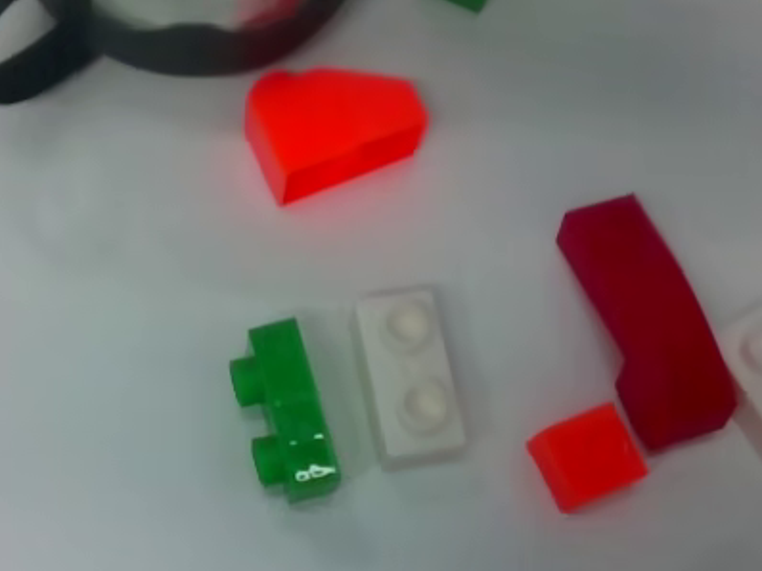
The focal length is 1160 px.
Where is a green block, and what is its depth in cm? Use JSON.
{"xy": [284, 407], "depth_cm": 21.3}
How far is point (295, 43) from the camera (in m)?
0.24
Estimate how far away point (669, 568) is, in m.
0.22
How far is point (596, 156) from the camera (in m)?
0.25
